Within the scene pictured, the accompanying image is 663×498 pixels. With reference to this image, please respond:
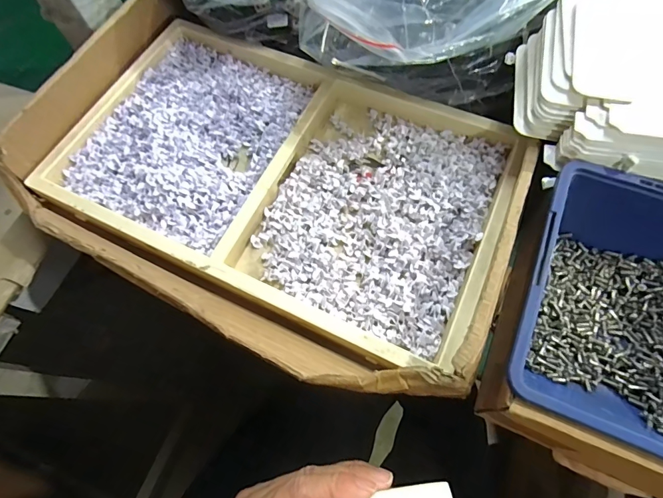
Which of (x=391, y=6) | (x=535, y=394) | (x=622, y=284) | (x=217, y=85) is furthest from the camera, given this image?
(x=217, y=85)

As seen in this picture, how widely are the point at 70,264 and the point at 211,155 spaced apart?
17.2 cm

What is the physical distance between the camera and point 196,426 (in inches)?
34.74

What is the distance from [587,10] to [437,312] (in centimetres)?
20.2

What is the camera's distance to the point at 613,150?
0.214 metres

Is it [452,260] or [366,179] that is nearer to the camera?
[452,260]

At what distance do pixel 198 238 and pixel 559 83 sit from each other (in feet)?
0.815

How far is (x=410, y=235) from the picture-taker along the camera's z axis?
0.262 metres

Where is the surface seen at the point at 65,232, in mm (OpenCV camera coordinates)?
(-177, -11, 252)

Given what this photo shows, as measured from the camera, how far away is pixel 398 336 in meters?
0.242

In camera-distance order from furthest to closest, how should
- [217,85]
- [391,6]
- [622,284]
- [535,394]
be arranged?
[217,85] → [622,284] → [391,6] → [535,394]

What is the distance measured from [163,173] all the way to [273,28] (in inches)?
6.00

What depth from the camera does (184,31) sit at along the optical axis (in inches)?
13.33

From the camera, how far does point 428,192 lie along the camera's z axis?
27.3 cm

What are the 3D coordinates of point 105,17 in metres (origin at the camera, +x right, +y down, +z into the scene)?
(-0.181, -0.185, 0.300)

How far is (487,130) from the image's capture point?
0.938ft

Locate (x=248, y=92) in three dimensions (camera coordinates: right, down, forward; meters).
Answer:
(-0.069, -0.130, 0.313)

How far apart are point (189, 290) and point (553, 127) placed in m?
0.252

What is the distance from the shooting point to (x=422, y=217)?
0.884 feet

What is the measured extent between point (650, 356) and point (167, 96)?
0.374 meters

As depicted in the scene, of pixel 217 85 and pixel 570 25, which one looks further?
pixel 217 85

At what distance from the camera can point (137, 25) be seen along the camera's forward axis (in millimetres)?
315

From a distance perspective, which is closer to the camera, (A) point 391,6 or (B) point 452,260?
(A) point 391,6
